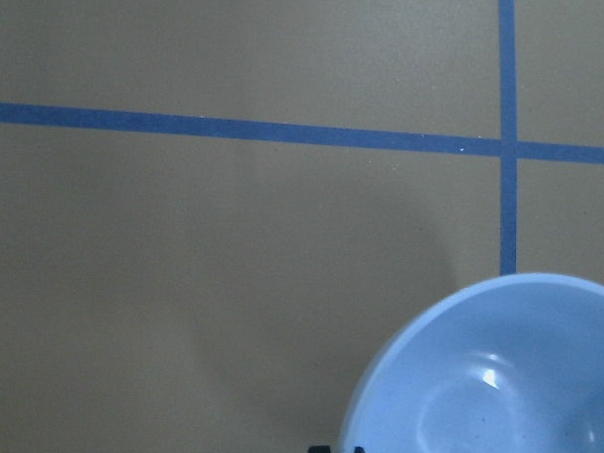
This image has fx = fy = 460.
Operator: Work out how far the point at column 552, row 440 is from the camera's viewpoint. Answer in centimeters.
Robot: 20.3 centimeters
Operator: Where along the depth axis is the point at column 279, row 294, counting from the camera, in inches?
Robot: 9.3 inches
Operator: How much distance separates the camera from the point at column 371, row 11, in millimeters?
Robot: 251 millimeters
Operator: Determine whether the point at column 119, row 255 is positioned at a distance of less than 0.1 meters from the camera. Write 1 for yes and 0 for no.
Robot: 0
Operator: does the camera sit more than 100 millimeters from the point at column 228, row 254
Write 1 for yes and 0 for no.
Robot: 1
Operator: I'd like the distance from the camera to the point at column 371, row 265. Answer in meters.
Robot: 0.244 meters
